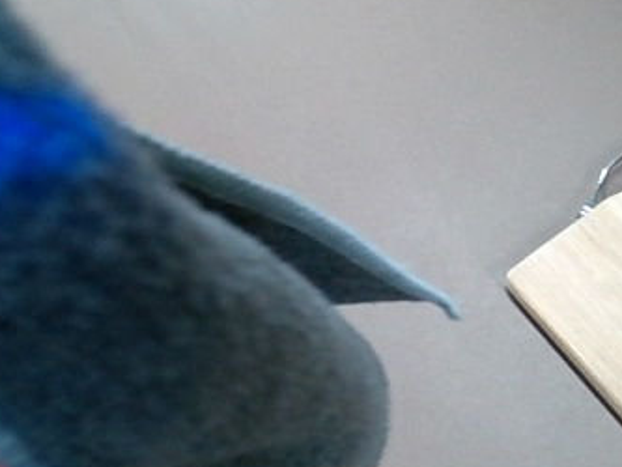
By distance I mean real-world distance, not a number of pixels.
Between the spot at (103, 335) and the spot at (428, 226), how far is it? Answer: 15.6 inches
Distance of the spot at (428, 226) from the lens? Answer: 18.8 inches
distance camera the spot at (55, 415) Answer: 3.8 inches
